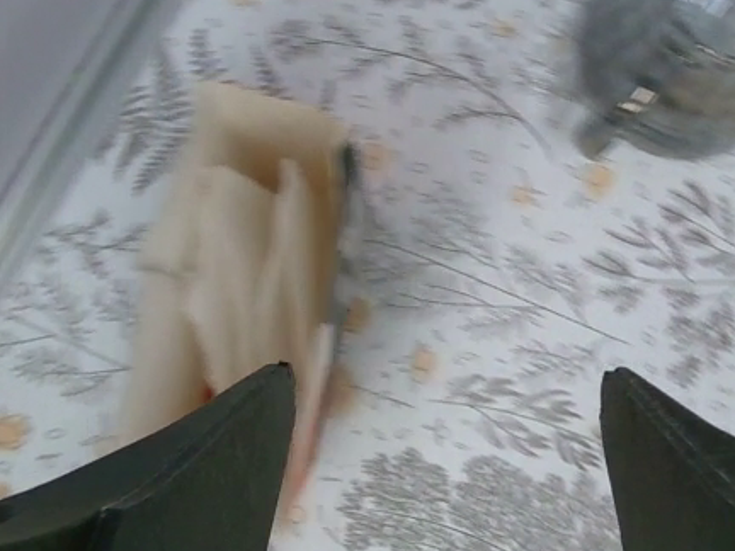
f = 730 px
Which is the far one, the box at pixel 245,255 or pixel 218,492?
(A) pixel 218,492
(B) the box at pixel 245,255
B
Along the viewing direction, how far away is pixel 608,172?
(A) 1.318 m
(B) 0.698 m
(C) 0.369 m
C
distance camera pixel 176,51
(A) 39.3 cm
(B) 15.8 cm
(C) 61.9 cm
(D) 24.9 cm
A
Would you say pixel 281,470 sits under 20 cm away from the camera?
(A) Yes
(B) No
A
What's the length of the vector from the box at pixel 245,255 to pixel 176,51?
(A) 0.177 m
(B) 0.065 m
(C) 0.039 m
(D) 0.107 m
A
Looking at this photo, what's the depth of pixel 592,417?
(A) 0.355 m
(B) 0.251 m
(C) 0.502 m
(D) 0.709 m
A
